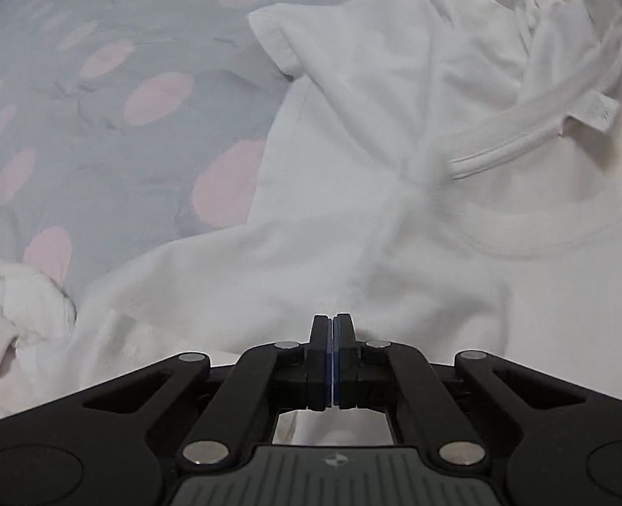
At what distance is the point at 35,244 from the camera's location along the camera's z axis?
1.047ft

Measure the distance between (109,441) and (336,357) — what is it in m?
0.066

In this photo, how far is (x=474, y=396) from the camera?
0.084 meters

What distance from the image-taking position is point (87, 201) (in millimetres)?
324

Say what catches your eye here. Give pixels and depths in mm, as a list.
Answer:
- crumpled white garment (0, 316): 267 mm

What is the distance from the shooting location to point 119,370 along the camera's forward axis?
194 millimetres

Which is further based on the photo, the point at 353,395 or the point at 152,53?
the point at 152,53

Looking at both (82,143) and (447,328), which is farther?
(82,143)

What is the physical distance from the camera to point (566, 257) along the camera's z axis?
0.183 m

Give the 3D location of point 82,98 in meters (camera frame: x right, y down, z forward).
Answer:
(-0.254, -0.164, 0.411)

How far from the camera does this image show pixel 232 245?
244 mm

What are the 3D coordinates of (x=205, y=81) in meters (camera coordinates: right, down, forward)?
(-0.095, -0.150, 0.359)

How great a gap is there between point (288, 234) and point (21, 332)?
204 mm

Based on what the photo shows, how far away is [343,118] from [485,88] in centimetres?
9.8

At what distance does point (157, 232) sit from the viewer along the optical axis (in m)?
0.288

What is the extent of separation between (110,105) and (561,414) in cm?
43.6

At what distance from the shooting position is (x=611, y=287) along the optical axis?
0.556 feet

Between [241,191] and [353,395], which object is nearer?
[353,395]
